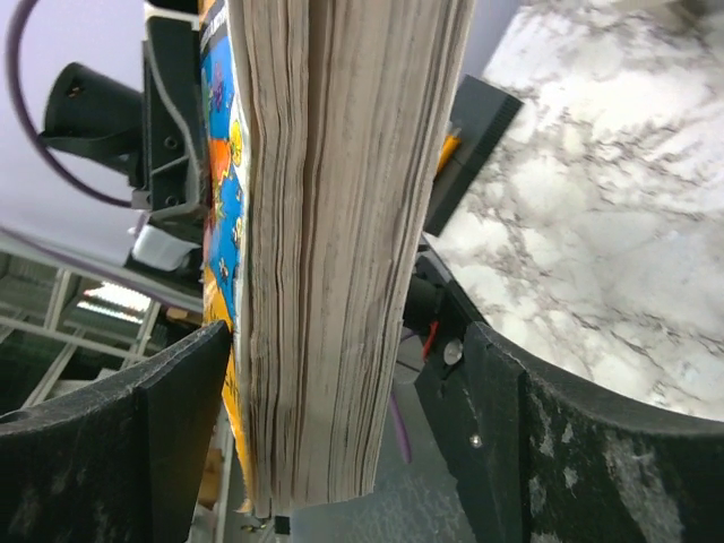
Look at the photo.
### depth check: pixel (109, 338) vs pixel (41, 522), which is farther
Pixel (109, 338).

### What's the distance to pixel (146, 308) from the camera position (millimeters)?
2586 mm.

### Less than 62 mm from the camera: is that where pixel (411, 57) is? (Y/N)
N.

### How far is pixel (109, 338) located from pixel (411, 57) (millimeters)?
2813 mm.

